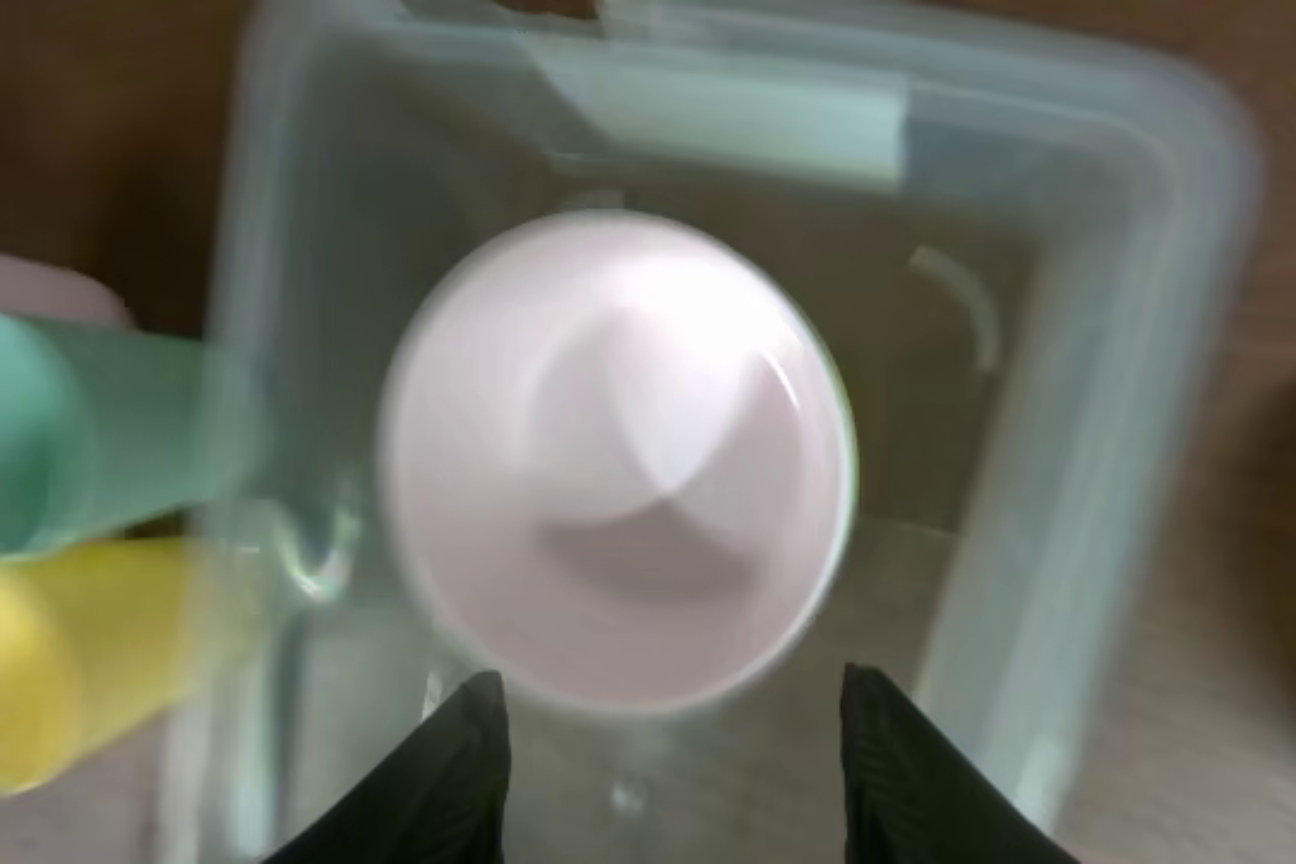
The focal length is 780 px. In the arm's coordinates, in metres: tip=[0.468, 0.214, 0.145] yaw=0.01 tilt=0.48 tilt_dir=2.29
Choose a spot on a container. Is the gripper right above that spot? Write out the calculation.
Container: pixel (975, 176)
Where the gripper would land: (796, 536)
Gap right in the picture: about 0.039 m
Gap up in the picture: about 0.087 m
Picture right, in the arm's axes = (cos(yaw), sin(yaw)) = (cos(0.01), sin(0.01)) = (1.000, 0.010)
Picture up, in the arm's axes = (-sin(yaw), cos(yaw)) = (-0.010, 1.000)
Move = gap right * picture right + gap up * picture up = 0.039 * (1.000, 0.010) + 0.087 * (-0.010, 1.000) = (0.038, 0.087) m
New position = tip + move = (0.468, 0.214) + (0.038, 0.087) = (0.506, 0.301) m
Distance to move = sqrt(0.038^2 + 0.087^2) = 0.095 m
Lined up (within 0.02 m)? 0.095 >= 0.02, so no
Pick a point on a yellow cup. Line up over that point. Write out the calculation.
Yellow cup: pixel (51, 658)
Where the gripper would land: (796, 536)
Gap right in the picture: about -0.224 m
Gap up in the picture: about -0.049 m
Picture right, in the arm's axes = (cos(yaw), sin(yaw)) = (cos(0.01), sin(0.01)) = (1.000, 0.010)
Picture up, in the arm's axes = (-sin(yaw), cos(yaw)) = (-0.010, 1.000)
Move = gap right * picture right + gap up * picture up = -0.224 * (1.000, 0.010) + (-0.049) * (-0.010, 1.000) = (-0.224, -0.051) m
New position = tip + move = (0.468, 0.214) + (-0.224, -0.051) = (0.244, 0.163) m
Distance to move = sqrt((-0.224)^2 + (-0.051)^2) = 0.230 m
Lined up before the move (within 0.02 m)? 0.230 >= 0.02, so no
